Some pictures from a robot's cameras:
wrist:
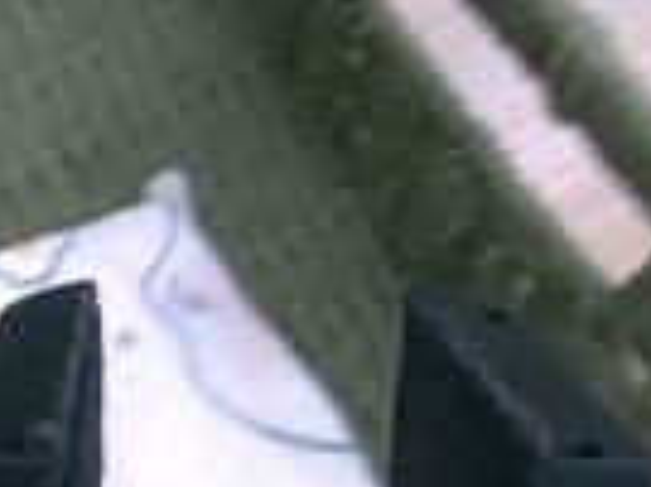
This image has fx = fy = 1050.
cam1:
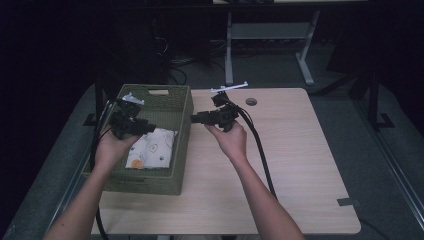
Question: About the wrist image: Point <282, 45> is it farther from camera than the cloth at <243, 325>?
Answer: Yes

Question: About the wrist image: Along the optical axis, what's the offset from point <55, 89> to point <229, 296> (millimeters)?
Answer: -44 millimetres

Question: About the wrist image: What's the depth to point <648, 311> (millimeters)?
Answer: 195 millimetres

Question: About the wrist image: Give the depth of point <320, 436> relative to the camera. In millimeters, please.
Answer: 230 millimetres

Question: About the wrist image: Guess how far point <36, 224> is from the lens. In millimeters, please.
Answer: 269 millimetres

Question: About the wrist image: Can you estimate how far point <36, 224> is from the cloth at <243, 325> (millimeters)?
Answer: 70 millimetres

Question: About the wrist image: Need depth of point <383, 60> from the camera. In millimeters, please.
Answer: 236 millimetres

